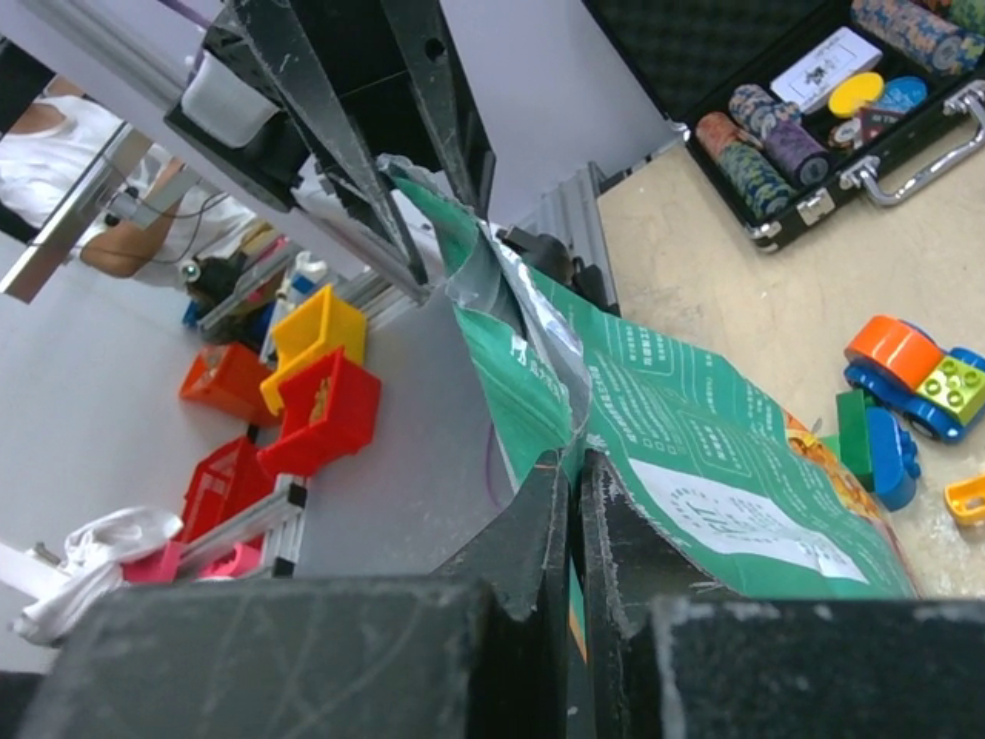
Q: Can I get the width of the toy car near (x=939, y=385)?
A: Around 4.9 cm across.
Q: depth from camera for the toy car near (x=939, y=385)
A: 42.4 cm or so.
